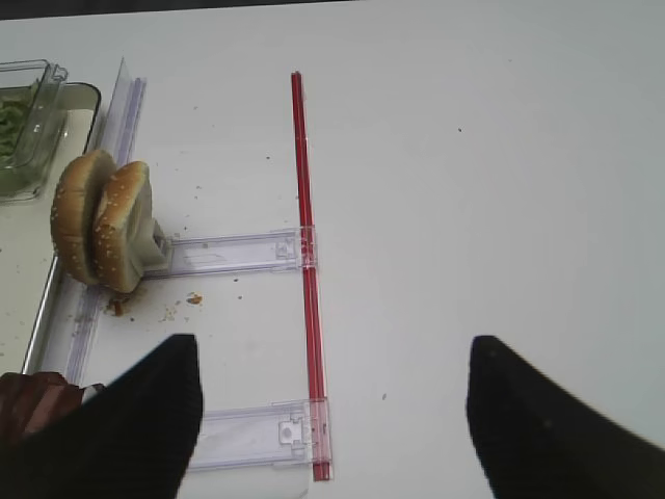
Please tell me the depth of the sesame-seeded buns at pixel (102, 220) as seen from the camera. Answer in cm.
28.1 cm from the camera.
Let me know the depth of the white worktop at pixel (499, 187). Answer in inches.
About 15.5 in.
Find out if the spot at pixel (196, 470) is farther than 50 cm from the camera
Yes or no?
No
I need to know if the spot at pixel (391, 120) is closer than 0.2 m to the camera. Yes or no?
No
